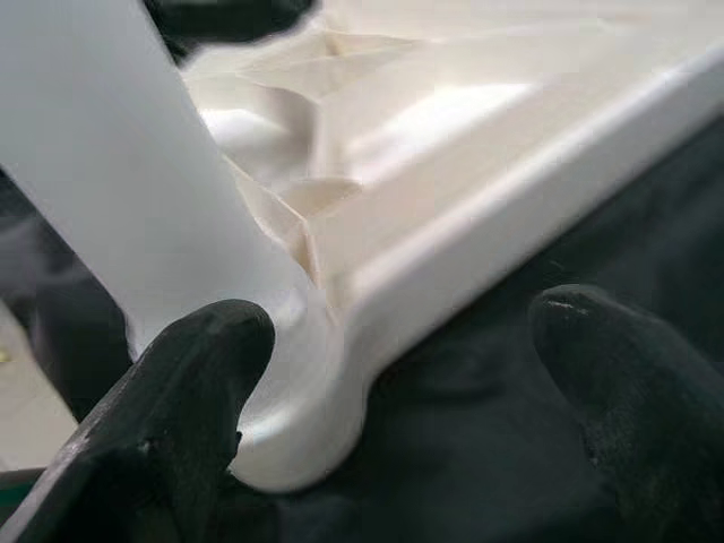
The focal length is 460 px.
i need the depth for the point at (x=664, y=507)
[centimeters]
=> About 6.4 cm.
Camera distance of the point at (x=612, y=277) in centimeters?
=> About 16.1 cm.
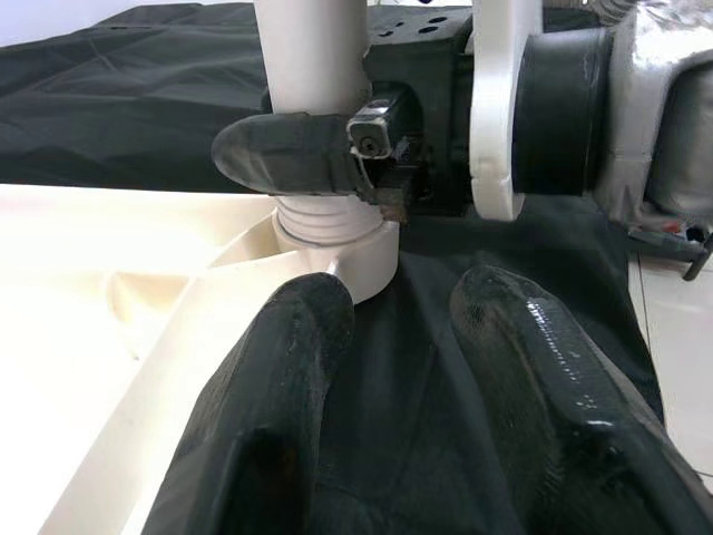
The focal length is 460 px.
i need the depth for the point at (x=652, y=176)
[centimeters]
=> About 10.8 cm.
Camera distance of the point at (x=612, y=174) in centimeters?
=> About 11.1 cm.
